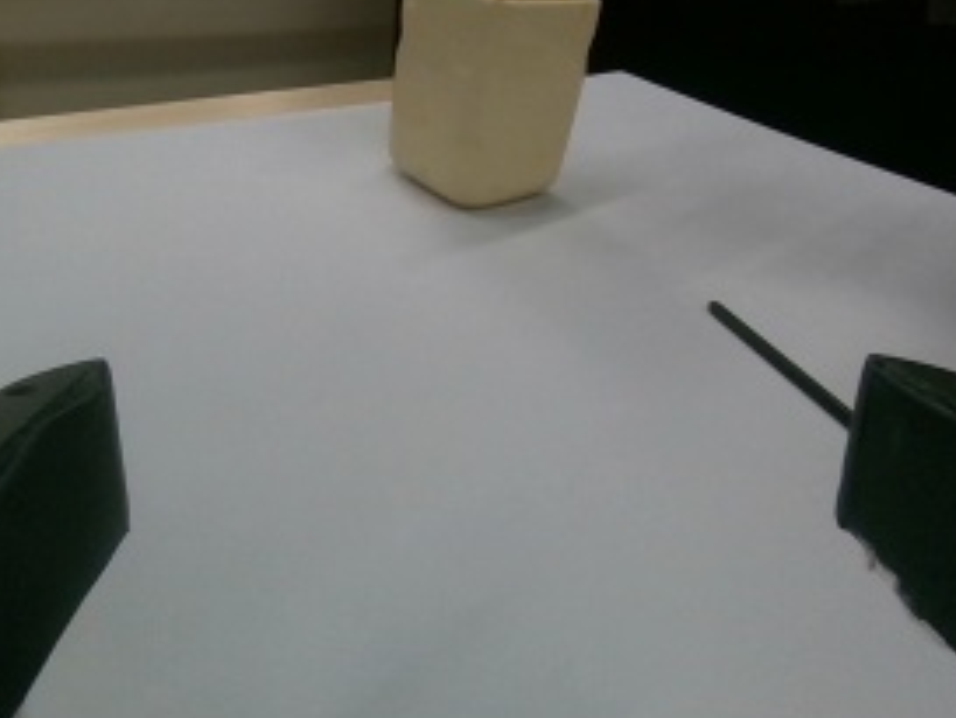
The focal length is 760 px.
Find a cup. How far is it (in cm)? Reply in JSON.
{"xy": [488, 82], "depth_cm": 37.2}
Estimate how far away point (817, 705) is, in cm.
19.3
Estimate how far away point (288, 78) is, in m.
1.763
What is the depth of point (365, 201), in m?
0.410
